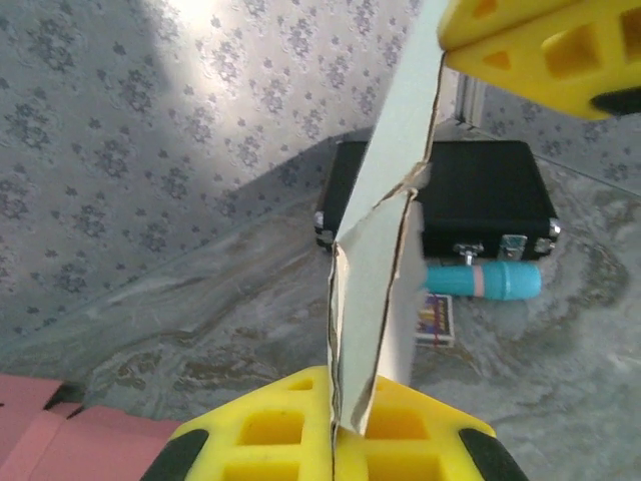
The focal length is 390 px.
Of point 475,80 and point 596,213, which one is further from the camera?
point 475,80

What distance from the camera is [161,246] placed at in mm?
573

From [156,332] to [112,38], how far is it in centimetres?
33.6

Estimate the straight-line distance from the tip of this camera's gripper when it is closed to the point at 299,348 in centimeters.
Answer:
36.1

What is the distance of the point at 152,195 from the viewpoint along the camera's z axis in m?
0.528

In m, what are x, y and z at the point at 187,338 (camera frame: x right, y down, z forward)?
(-0.165, 0.116, 0.469)

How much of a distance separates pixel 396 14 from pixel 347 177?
0.288 meters

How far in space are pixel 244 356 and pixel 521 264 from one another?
1.079 feet

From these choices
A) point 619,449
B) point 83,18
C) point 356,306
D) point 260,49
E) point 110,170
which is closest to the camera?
point 356,306

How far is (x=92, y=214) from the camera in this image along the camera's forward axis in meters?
0.493

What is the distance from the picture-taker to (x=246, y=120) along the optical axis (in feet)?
1.829

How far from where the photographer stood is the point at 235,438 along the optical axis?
0.203ft

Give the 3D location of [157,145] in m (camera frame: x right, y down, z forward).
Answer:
(-0.214, -0.122, 0.500)

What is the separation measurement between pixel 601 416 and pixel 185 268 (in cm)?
51.0

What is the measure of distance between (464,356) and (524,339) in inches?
2.74

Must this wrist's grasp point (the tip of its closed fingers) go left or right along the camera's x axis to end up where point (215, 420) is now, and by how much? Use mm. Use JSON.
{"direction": "left", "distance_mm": 20}

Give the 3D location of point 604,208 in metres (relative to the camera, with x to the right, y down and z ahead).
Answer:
(0.399, -0.046, 0.556)

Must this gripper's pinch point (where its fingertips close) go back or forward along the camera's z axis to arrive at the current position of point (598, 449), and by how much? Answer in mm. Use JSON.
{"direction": "forward", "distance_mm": 243}

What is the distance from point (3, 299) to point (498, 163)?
0.669 metres

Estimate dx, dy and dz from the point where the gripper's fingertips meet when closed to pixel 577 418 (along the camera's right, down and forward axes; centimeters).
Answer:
(23.0, 12.7, 26.3)

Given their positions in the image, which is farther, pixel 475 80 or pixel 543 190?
pixel 475 80

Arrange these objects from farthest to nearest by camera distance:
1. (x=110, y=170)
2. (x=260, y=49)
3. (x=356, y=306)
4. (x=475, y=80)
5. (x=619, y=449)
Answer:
(x=475, y=80)
(x=260, y=49)
(x=110, y=170)
(x=619, y=449)
(x=356, y=306)

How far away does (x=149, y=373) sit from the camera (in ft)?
1.438

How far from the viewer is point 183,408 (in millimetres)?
404

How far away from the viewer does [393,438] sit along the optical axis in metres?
0.072

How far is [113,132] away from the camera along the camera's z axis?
0.463 m

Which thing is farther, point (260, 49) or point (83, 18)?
point (260, 49)
